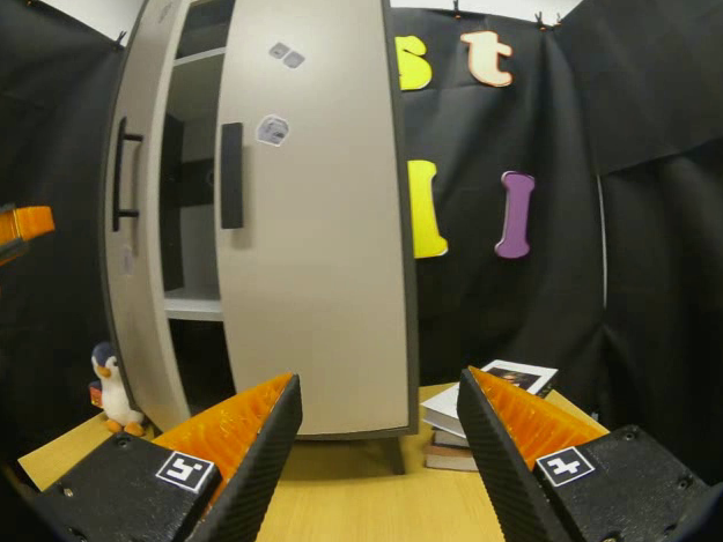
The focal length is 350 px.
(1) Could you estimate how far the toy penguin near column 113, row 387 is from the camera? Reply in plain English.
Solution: The toy penguin near column 113, row 387 appears at a camera distance of 48.4 centimetres.
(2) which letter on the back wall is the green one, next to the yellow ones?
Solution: None of the letters in view is green; the one that isn't yellow or orange-edged is purple.
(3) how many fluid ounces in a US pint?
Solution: 16 fl oz
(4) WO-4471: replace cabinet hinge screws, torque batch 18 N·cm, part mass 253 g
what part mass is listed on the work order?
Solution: 253 g
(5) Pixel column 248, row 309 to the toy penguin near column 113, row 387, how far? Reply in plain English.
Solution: Straight-line distance, pixel column 248, row 309 to the toy penguin near column 113, row 387: 40.9 centimetres.
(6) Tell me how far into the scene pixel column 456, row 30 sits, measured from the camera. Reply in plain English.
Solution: The range from the camera to pixel column 456, row 30 is 82.6 centimetres.
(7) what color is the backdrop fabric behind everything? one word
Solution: Black
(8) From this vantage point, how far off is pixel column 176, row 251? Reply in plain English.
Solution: Measured from the camera, pixel column 176, row 251 is 75.3 centimetres away.
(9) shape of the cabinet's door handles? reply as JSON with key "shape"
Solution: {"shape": "vertical bar"}
